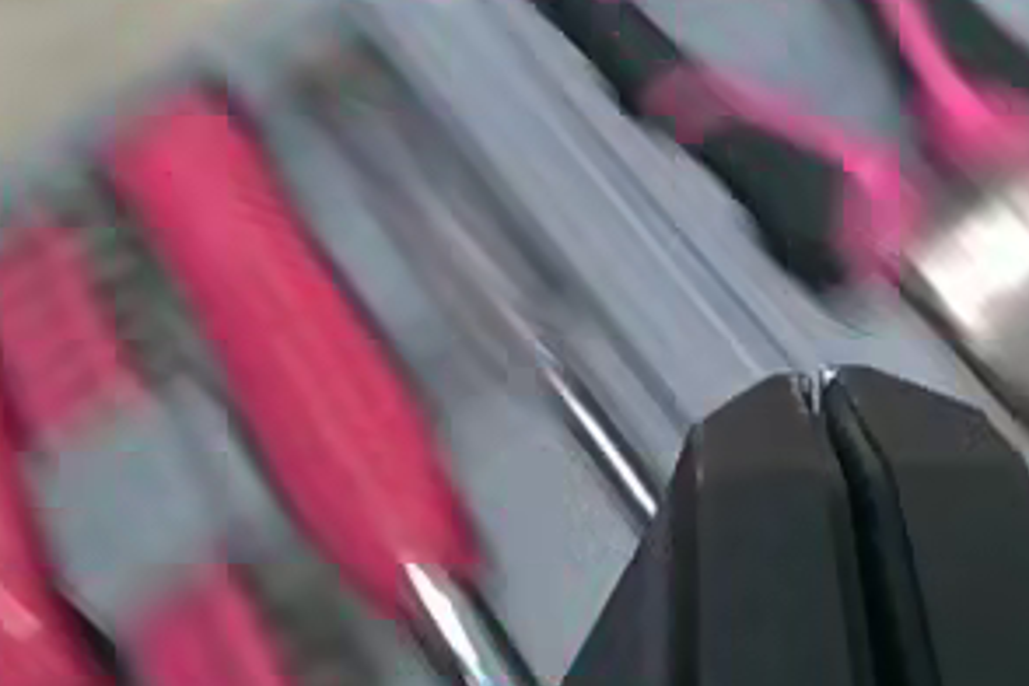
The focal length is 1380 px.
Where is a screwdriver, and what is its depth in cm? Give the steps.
Location: (320, 397)
Opposite edges: (279, 492), (421, 417)
Size in pixels = sqrt((421 - 279)**2 + (492 - 417)**2) = 161 px
Physical size ~ 2.3 cm
Distance from the camera = focal length * physical size / size in pixels = 1380 * 2.3 / 161 = 19.7 cm
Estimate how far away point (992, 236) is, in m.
0.192
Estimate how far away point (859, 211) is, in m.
0.199
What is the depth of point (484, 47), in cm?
23.9
